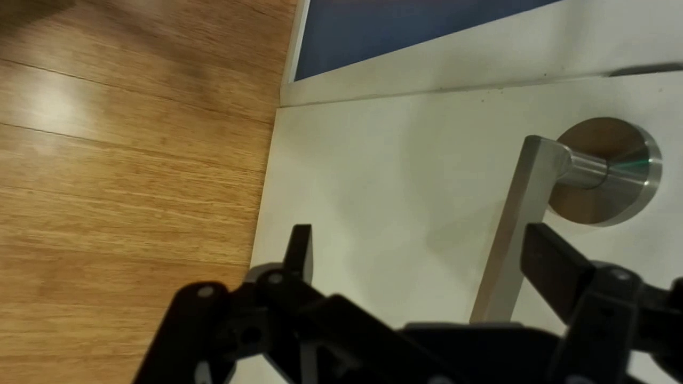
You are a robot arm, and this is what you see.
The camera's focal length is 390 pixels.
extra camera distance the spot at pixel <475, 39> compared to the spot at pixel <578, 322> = 27.7 centimetres
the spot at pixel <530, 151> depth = 20.9 centimetres
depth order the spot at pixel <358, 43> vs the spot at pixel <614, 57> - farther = The spot at pixel <358, 43>
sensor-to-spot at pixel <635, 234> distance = 21.5 centimetres
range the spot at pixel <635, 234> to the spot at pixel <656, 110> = 6.9 centimetres
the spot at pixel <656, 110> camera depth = 21.4 centimetres
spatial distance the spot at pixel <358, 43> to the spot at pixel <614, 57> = 48.0 centimetres
